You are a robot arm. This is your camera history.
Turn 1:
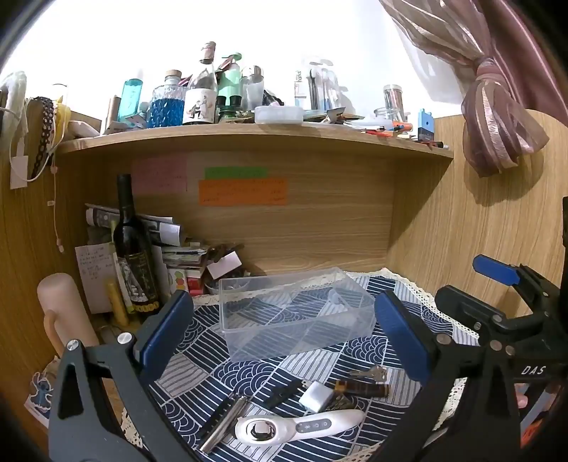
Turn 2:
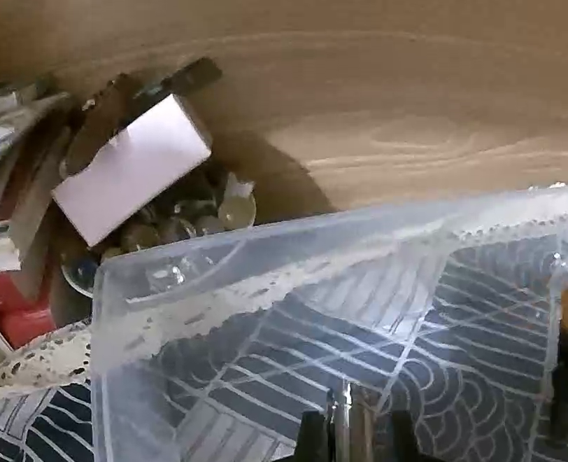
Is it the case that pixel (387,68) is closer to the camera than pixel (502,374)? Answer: No
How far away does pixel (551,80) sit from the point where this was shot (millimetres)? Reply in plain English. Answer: Along the camera's viewing axis, pixel (551,80) is 260 millimeters out.
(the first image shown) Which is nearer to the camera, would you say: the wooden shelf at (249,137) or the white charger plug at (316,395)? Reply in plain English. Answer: Of the wooden shelf at (249,137) and the white charger plug at (316,395), the camera is closer to the white charger plug.
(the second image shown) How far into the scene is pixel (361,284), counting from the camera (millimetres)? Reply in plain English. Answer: The estimated depth of pixel (361,284) from the camera is 226 millimeters.
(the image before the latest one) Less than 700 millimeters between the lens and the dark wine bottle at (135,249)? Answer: Yes
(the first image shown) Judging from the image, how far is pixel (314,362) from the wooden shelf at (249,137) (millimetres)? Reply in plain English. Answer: A string stretched from pixel (314,362) to the wooden shelf at (249,137) would measure 350 millimeters.
